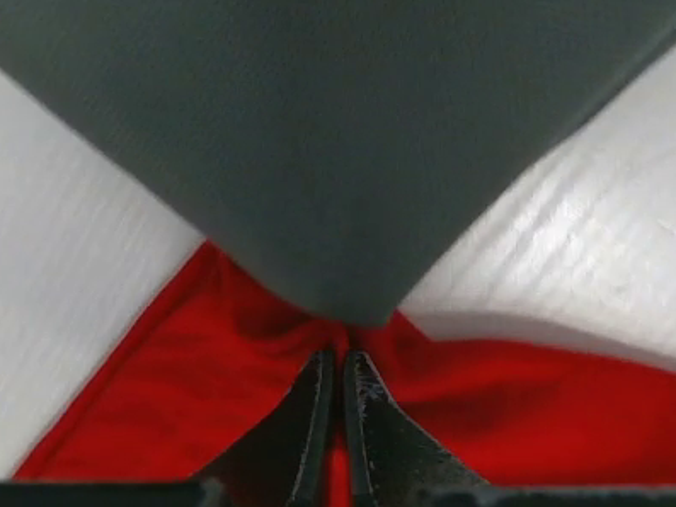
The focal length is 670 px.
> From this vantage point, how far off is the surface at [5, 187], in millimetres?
151 mm
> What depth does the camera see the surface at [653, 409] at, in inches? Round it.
7 in
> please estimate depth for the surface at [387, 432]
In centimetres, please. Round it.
9 cm
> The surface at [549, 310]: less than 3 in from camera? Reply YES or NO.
NO
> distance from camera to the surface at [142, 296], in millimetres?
161 mm
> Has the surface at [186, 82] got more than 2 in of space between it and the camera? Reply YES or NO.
YES
